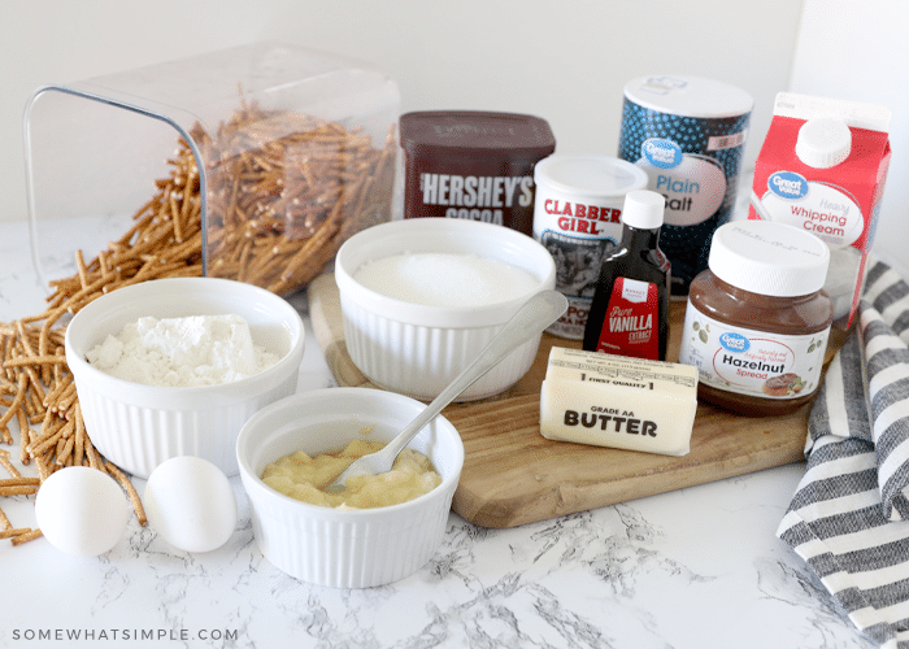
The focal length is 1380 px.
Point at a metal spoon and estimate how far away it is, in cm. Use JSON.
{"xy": [465, 379], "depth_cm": 72.2}
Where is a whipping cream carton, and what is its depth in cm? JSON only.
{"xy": [826, 183], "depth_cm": 78.1}
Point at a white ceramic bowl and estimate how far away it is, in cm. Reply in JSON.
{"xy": [177, 408], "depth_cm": 69.1}
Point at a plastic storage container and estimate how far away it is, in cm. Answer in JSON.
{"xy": [214, 162], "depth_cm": 81.6}
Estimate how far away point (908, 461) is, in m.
0.708
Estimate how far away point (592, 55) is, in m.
1.041
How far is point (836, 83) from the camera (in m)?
1.019
